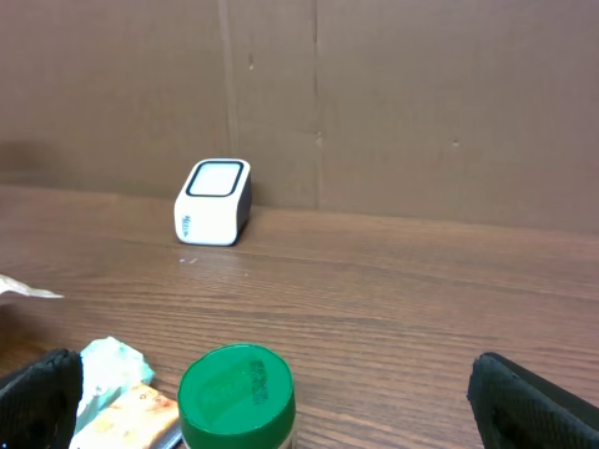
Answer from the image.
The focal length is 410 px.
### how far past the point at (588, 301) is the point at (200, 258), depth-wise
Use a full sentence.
The extra depth of the point at (200, 258) over the point at (588, 301) is 0.101m.

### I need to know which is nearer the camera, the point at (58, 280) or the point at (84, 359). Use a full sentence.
Between the point at (84, 359) and the point at (58, 280), the nearer to the camera turns out to be the point at (84, 359).

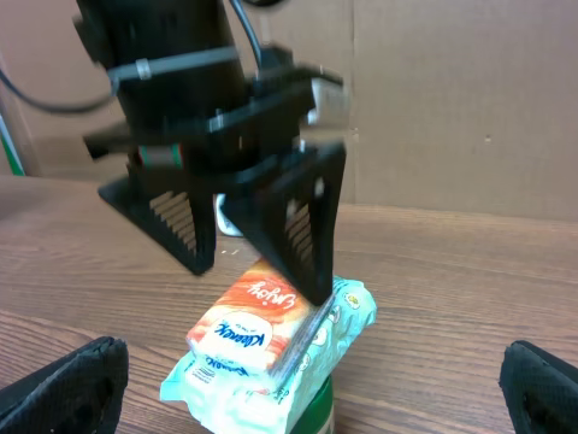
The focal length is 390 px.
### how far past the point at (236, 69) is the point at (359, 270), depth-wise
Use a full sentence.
The extra depth of the point at (359, 270) over the point at (236, 69) is 0.293m.

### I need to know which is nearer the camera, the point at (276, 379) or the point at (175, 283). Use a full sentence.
Between the point at (175, 283) and the point at (276, 379), the nearer to the camera turns out to be the point at (276, 379).

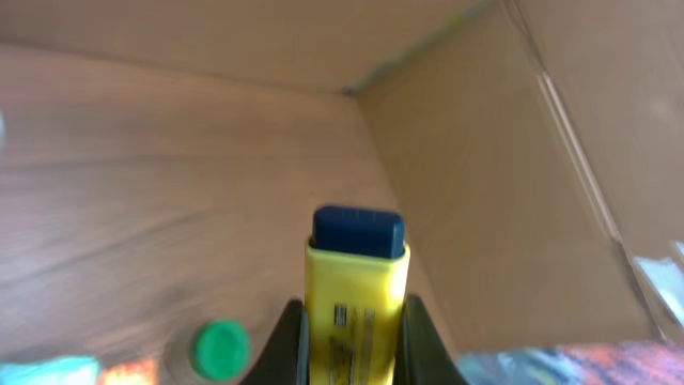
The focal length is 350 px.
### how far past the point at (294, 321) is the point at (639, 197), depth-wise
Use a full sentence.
The extra depth of the point at (639, 197) over the point at (294, 321) is 0.614m.

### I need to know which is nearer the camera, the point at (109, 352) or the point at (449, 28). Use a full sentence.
Between the point at (449, 28) and the point at (109, 352), the nearer to the camera turns out to be the point at (109, 352).

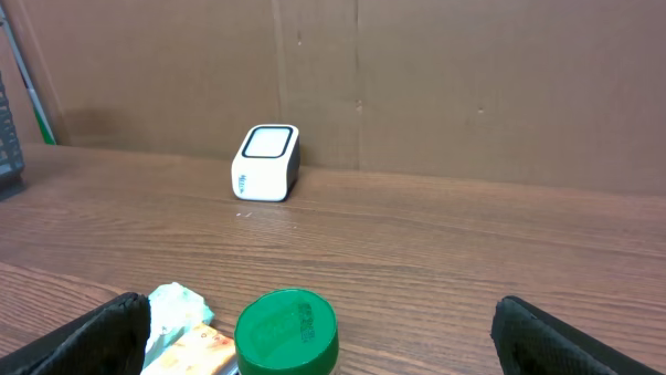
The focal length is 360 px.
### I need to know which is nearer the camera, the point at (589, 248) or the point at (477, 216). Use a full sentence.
Between the point at (477, 216) and the point at (589, 248), the nearer to the camera turns out to be the point at (589, 248).

